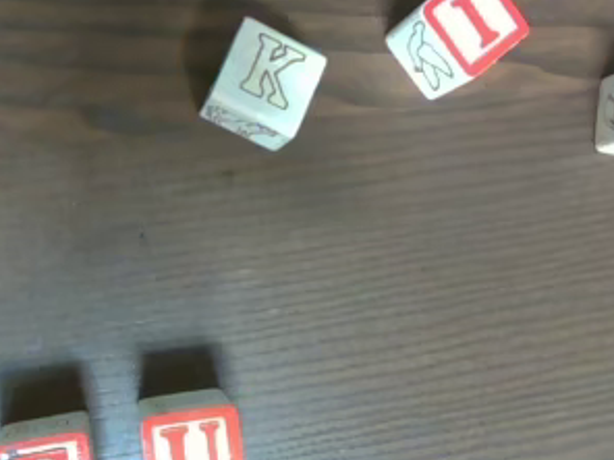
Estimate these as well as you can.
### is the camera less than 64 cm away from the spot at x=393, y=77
yes

